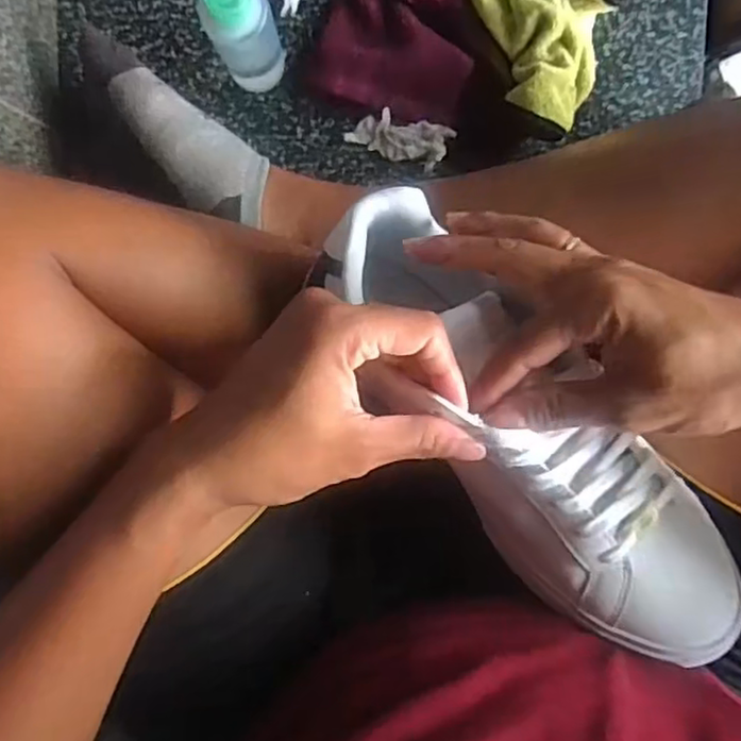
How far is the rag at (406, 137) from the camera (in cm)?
54.7
